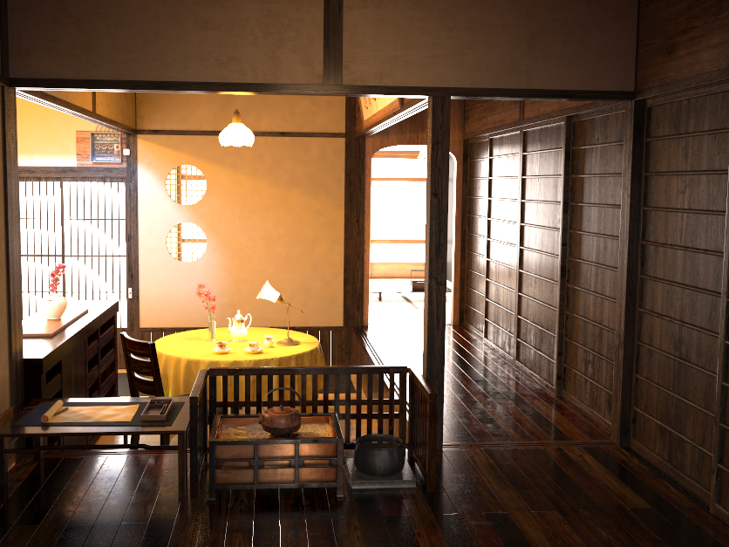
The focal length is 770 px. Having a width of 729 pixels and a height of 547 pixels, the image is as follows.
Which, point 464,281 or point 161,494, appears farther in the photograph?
point 464,281

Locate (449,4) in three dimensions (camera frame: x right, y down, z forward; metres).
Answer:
(0.46, -1.47, 4.20)

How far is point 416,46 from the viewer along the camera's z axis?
4.21 m

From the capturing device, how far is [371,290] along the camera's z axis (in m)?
10.2

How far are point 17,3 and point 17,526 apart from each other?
2.59 m

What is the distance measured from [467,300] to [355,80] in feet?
14.8

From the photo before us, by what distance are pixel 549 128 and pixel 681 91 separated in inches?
71.7

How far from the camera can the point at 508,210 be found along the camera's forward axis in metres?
6.77

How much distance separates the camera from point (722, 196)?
3.68m

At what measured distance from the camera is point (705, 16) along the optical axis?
3.69 m

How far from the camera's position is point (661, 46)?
161 inches

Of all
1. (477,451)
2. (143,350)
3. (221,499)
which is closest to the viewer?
(221,499)

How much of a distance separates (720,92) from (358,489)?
258 centimetres

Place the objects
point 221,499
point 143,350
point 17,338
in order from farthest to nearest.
1. point 143,350
2. point 17,338
3. point 221,499

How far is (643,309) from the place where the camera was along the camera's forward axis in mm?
4428

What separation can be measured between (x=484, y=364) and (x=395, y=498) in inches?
119

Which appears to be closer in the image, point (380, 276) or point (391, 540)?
point (391, 540)

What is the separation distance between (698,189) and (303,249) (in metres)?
4.86

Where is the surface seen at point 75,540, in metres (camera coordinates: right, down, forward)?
(-1.22, 1.13, 3.26)

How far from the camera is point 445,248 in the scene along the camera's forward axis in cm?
435

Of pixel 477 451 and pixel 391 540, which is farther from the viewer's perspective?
pixel 477 451

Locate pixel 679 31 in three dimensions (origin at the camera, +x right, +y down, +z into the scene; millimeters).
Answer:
(1584, -1216, 3915)

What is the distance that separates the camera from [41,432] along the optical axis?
361 cm
